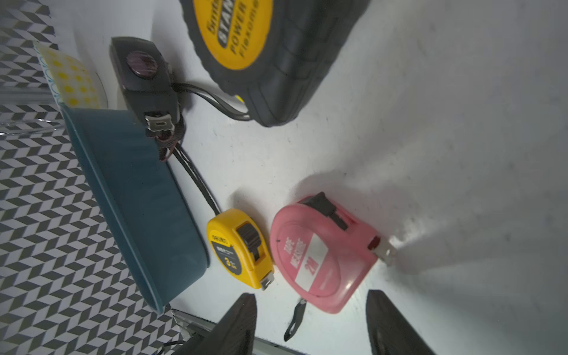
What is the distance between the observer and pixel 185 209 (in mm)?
241

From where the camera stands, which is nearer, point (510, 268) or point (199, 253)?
point (510, 268)

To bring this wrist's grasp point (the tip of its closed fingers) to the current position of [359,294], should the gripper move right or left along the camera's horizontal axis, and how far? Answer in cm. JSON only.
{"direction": "right", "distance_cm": 3.2}

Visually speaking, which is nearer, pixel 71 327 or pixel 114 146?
pixel 114 146

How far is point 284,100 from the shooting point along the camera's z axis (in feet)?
0.251

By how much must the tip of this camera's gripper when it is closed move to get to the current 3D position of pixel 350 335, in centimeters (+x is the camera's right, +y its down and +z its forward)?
(3.1, 4.1, 3.4)

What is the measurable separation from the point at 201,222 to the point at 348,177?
19.6 cm

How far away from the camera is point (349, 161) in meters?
0.092

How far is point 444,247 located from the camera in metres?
0.079

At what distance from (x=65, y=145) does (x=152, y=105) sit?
67.2 centimetres

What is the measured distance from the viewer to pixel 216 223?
5.59 inches

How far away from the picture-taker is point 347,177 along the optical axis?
9.5cm

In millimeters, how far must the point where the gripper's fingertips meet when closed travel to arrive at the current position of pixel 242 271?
65

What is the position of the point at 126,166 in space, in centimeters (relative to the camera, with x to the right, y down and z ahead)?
(-18.1, -1.8, 21.3)

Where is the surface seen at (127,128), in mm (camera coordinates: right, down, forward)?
(-191, -59, 226)

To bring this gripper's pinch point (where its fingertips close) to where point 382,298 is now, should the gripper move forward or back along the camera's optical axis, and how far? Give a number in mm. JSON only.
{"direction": "back", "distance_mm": 19}

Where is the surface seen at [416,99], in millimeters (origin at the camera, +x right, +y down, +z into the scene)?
(42, -27, 69)

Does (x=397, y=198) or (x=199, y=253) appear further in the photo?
(x=199, y=253)

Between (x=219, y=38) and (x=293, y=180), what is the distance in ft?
0.232

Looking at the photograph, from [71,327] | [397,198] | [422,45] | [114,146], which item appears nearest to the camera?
[422,45]

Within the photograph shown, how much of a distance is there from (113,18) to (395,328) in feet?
1.096

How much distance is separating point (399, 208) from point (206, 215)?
0.634ft

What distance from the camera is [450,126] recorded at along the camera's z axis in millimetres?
66

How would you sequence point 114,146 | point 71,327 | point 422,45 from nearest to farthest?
point 422,45
point 114,146
point 71,327

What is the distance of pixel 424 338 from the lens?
9.6 cm

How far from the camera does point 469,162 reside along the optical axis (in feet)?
0.215

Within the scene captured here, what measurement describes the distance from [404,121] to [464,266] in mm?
57
